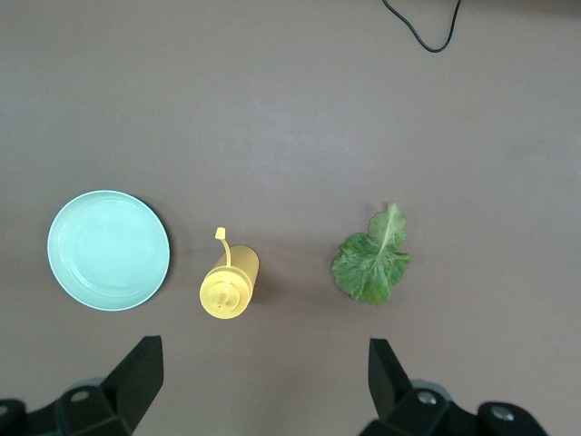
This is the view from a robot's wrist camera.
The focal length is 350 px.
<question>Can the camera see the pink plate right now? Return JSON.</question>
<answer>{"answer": false}</answer>
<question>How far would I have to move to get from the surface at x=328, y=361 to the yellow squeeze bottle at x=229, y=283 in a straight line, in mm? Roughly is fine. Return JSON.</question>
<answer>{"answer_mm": 289}</answer>
